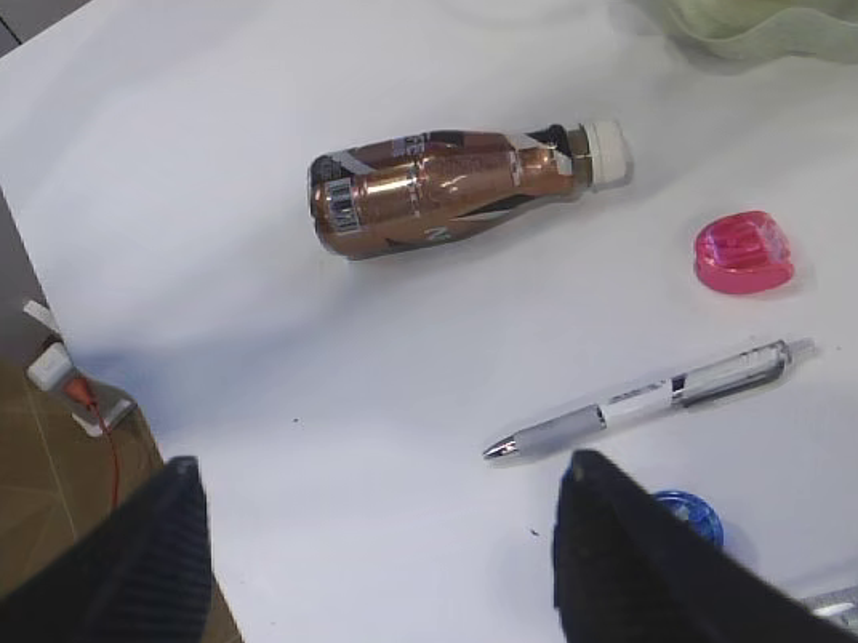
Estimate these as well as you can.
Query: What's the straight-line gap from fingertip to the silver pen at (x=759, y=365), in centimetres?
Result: ~27.3 cm
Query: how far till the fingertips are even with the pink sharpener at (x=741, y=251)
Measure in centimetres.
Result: ~23.9 cm
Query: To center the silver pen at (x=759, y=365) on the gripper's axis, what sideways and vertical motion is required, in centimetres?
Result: 16.9 cm right and 8.9 cm down
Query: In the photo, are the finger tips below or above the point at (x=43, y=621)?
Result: above
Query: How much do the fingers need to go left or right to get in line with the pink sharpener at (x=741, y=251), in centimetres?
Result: 17.4 cm right
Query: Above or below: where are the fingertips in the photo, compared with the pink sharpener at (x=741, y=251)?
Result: below
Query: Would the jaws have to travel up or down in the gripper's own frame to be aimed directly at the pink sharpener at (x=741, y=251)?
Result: down
